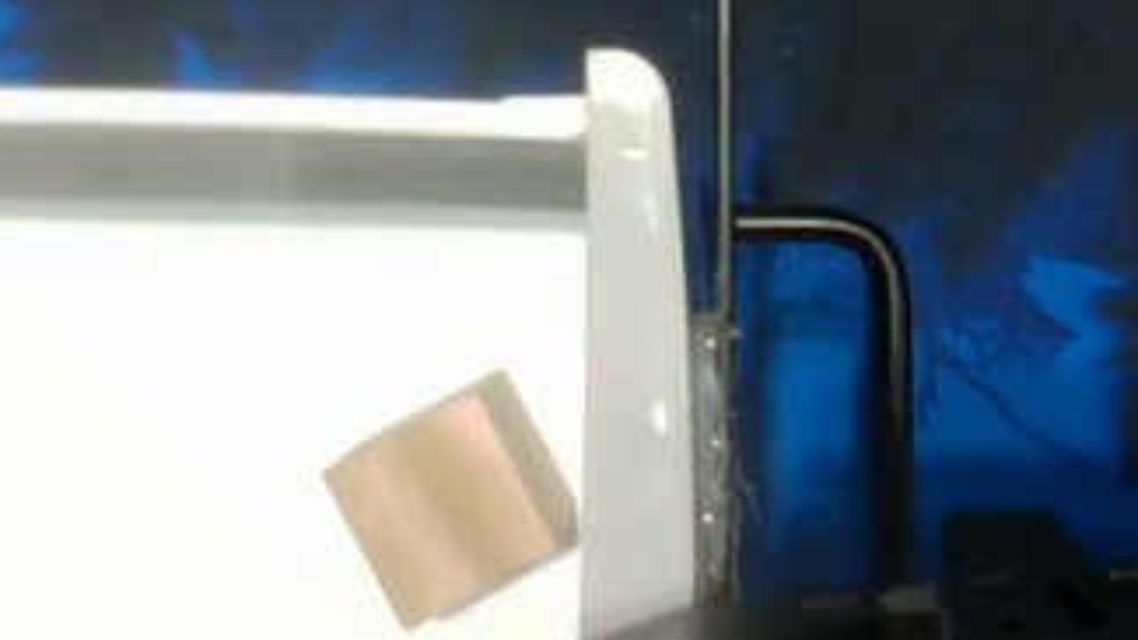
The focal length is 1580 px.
lens-to-tan block distance (inches) ... 10
